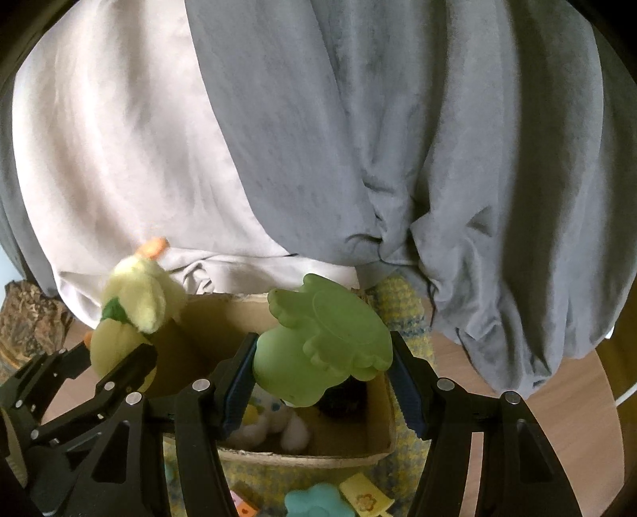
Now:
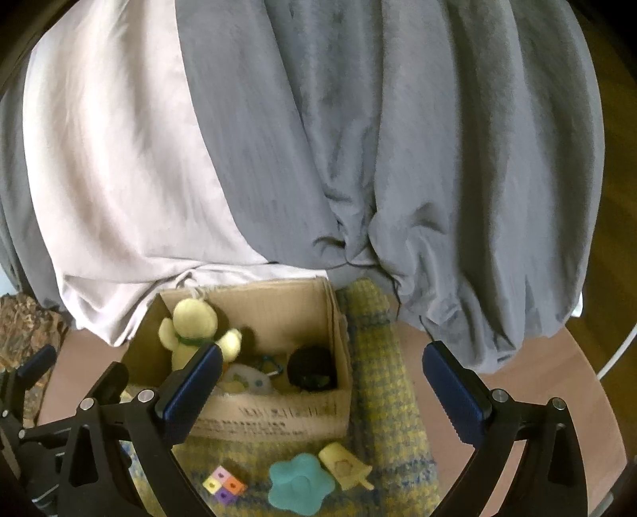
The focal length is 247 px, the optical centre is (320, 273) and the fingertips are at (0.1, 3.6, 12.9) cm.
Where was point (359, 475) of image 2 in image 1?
[381, 509]
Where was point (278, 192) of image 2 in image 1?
[306, 176]
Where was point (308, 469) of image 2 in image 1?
[327, 500]
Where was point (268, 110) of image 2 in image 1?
[296, 75]
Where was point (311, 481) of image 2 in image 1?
[329, 513]
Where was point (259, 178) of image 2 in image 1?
[283, 158]
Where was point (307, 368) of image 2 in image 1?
[336, 395]
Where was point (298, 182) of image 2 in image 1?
[332, 165]
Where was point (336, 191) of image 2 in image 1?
[377, 179]
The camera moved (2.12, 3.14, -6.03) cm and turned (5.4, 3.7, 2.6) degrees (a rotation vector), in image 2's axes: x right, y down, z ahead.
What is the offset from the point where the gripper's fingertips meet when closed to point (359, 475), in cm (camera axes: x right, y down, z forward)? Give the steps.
Match in image 1: (381, 509)
Lens distortion: too large to triangulate
Estimated depth ≈ 19.3 cm
Right of the camera ≈ 4.2 cm
Down from the camera ≈ 21.4 cm
Offset = (right, down, depth) − fingertips = (4.2, 21.4, 19.3) − (0.1, 3.6, 12.9) = (4.1, 17.8, 6.4) cm
Between the fingers? no
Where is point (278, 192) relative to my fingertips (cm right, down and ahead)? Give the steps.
Match in image 1: (306, 176)
Lens distortion: small
Corrected for the turn = (306, 176) rotated by (-5.4, -3.7, -2.6) degrees = (287, 203)
Parallax in y = 203 − 192 = 11 px
Pixels from centre = 203 − 273 = -70 px
Depth = (focal length × move down − pixels from centre × move ahead) ÷ parallax = (247 × 3.14 − (-70) × (-6.03)) ÷ 11 = (775.58 − 422.1) ÷ 11 = 353.48 ÷ 11 = 32.1 cm
Right of the camera ≈ -5.7 cm
Down from the camera ≈ -11.1 cm
Offset = (right, down, depth) − fingertips = (-5.7, -11.1, 32.1) − (0.1, 3.6, 12.9) = (-5.8, -14.7, 19.2) cm
Between the fingers? no
